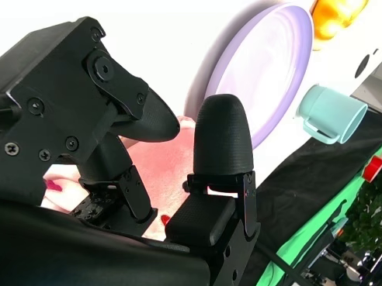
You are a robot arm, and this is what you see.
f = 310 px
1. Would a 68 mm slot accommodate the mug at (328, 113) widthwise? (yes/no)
No
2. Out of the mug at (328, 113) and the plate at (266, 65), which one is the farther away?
mug
